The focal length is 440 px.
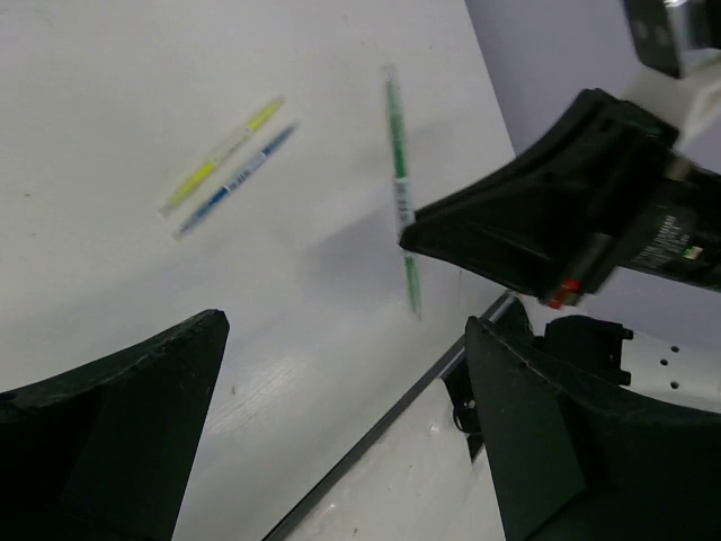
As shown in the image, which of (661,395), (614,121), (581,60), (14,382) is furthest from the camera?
(581,60)

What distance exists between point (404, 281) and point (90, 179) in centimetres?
29.7

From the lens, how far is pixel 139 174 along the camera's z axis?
0.297 m

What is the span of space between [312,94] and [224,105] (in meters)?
0.096

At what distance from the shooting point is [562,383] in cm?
8.7

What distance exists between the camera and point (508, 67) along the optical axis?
661mm

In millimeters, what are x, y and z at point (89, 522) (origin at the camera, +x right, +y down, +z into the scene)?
(-50, 45, 80)

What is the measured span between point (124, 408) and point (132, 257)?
8.91 inches

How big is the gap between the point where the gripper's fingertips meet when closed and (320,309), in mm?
240

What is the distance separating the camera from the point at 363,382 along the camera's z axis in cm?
41.1

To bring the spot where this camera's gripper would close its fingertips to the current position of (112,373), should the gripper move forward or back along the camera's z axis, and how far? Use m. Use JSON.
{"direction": "back", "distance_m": 0.058}

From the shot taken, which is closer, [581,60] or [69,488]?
[69,488]

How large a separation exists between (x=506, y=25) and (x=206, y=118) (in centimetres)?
50.9

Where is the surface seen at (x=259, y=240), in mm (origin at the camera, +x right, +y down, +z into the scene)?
(-81, -27, 354)

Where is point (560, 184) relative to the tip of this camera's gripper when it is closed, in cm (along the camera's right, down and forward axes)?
(10.4, -6.1, 6.6)

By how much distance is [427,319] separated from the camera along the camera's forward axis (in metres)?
0.485

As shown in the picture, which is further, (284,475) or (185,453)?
(284,475)

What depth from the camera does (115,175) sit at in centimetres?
28.7

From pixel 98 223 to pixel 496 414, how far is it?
0.266 metres

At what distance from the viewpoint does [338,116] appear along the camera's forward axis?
0.430 m

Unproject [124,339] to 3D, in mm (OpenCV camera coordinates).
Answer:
(-150, 41, 279)

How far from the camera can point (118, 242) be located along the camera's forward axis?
0.929ft

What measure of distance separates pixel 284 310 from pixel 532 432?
288mm

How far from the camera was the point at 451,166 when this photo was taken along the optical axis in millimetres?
550

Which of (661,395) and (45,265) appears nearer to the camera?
(45,265)

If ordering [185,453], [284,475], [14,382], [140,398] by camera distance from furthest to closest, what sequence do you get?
1. [284,475]
2. [14,382]
3. [185,453]
4. [140,398]

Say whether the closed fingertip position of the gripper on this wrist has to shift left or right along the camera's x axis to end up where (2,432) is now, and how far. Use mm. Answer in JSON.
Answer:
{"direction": "left", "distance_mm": 43}
